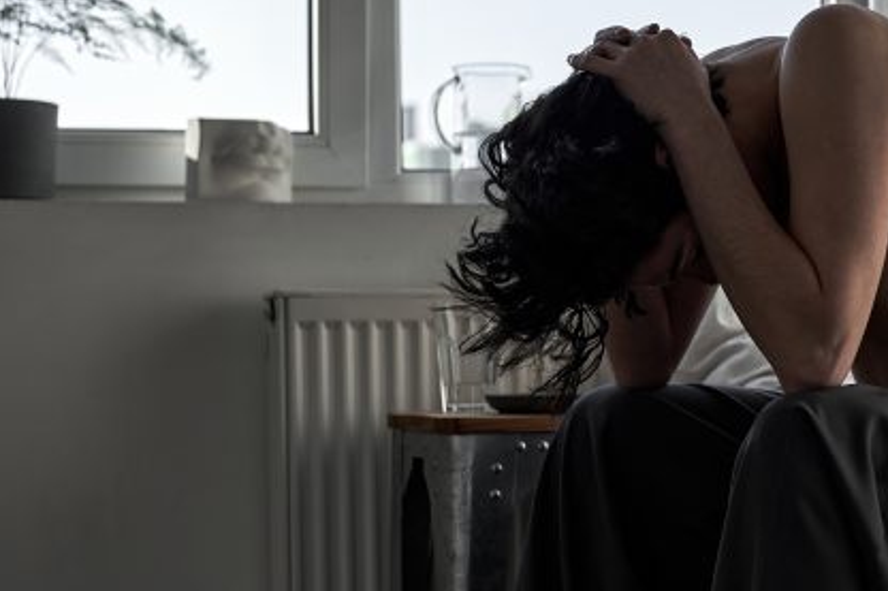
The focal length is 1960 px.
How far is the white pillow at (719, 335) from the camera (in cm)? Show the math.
Endpoints: (672, 379), (777, 379)
Real size ≈ 13.7 cm
Apparent size = 777 - 672 = 105 px
Distance from the camera = focal length · real size / apparent size = 1960 · 13.7 / 105 = 255.7 cm
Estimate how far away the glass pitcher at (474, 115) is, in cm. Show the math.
Endpoints: (527, 66), (448, 175)
Real size ≈ 18.6 cm
Apparent size = √((527 - 448)² + (175 - 66)²) = 135 px
Distance from the camera = focal length · real size / apparent size = 1960 · 18.6 / 135 = 270.0 cm
